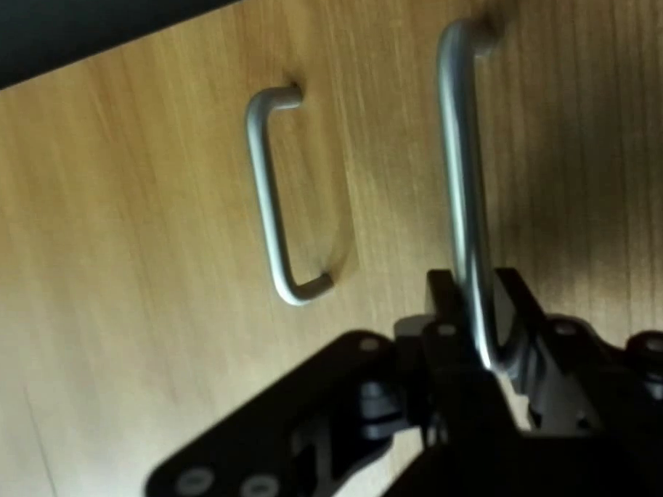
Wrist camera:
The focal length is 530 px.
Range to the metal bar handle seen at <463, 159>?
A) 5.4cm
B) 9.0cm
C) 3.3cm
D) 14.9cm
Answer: D
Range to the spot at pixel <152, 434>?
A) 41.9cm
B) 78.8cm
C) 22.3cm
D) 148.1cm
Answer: A
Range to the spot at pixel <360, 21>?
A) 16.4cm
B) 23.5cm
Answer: B
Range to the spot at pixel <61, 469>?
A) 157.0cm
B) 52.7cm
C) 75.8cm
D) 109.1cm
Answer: B
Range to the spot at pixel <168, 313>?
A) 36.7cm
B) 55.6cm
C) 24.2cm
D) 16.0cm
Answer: A
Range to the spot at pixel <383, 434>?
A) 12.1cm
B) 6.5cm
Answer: A
